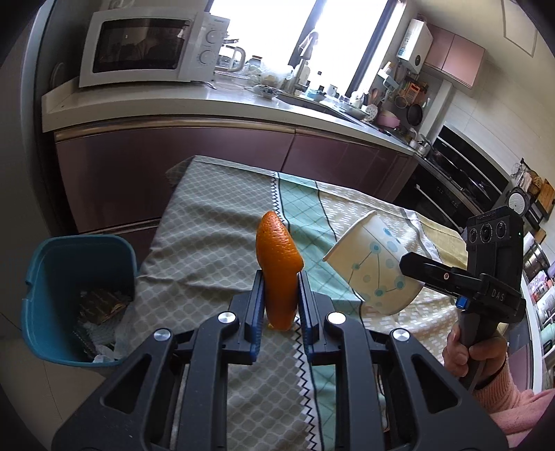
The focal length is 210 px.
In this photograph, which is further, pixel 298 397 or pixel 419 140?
pixel 419 140

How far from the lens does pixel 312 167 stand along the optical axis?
2.758 ft

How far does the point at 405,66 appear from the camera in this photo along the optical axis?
4.380 ft

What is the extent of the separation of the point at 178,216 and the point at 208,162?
0.511ft

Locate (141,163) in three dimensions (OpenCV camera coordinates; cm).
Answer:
(-34.7, -15.2, 43.4)

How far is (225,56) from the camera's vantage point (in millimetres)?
720

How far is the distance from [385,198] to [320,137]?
1.222 meters

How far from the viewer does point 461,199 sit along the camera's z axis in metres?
1.205

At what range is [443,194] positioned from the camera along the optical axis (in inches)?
52.41

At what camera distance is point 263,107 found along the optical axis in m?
0.532

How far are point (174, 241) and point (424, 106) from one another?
2.466 metres

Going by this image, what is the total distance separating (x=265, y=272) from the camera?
0.364ft

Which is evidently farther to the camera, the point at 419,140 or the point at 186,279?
the point at 419,140

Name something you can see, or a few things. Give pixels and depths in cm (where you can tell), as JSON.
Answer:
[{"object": "cloth-covered table", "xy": [208, 250], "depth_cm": 23.1}, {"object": "blue trash bin", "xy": [76, 295]}, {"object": "pink sleeve", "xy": [511, 403]}, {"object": "cup", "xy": [375, 267], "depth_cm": 15.5}, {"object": "white microwave", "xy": [149, 49]}]

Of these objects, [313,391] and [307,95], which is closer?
[313,391]

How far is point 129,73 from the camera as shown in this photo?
373mm

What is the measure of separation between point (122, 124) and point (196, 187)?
282 millimetres

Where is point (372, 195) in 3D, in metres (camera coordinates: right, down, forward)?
(0.688, -0.218, 1.490)
